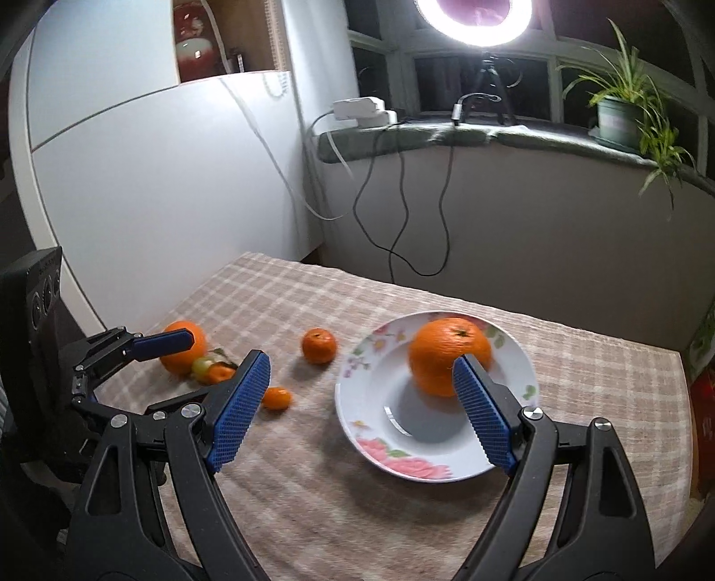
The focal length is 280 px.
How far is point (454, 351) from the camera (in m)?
0.206
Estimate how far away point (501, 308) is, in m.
0.622
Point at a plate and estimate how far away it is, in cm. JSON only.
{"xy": [370, 447], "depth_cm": 18.1}
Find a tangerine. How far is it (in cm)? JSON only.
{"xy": [318, 345], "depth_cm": 27.9}
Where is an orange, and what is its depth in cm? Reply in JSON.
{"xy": [440, 352], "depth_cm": 20.9}
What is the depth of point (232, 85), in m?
0.432
